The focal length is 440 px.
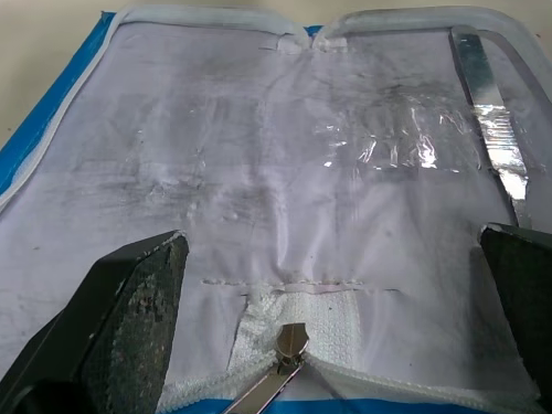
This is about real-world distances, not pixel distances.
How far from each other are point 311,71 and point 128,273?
111 millimetres

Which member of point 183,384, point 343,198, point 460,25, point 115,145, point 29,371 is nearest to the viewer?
point 29,371

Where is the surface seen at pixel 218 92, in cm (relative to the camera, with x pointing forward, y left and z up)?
(15.2, 2.0, 4.0)

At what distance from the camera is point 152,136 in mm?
138

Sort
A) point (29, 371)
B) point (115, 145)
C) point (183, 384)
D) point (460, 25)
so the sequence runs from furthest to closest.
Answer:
point (460, 25) > point (115, 145) > point (183, 384) > point (29, 371)

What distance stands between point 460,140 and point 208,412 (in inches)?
3.83

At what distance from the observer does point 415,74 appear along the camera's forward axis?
149 mm

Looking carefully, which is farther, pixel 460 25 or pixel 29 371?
pixel 460 25

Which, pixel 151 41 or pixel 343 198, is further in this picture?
pixel 151 41

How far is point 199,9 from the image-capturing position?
0.642 ft

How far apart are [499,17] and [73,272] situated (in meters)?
0.189

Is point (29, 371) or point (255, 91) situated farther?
point (255, 91)

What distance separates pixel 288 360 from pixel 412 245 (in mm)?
40

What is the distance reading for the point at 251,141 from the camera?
0.132m

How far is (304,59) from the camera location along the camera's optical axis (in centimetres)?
16.3

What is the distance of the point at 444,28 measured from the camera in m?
0.172

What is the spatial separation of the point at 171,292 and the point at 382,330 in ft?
0.142

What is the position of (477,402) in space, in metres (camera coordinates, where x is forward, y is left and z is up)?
(0.077, -0.036, -0.035)

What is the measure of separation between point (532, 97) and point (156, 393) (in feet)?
0.460

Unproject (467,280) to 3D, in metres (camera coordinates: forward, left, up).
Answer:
(0.094, -0.042, -0.016)

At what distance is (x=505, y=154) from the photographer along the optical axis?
4.70 inches

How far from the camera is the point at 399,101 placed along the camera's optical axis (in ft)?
0.457

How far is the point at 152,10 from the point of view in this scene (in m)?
0.197
